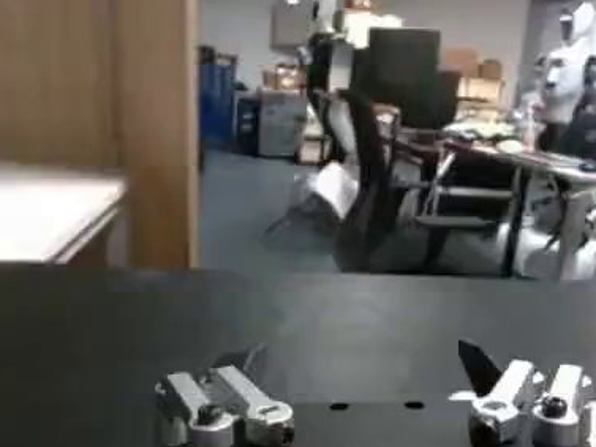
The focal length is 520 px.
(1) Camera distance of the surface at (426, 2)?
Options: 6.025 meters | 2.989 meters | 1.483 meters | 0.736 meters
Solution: 6.025 meters
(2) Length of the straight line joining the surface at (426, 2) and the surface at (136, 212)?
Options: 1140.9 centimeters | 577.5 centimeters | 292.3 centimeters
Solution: 577.5 centimeters
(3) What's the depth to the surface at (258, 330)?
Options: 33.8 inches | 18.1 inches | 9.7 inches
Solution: 18.1 inches
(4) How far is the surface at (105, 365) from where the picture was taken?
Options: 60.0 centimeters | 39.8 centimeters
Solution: 39.8 centimeters
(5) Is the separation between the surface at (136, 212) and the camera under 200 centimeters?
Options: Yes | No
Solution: Yes
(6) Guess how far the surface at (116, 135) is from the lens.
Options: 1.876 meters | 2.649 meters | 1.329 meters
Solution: 1.329 meters
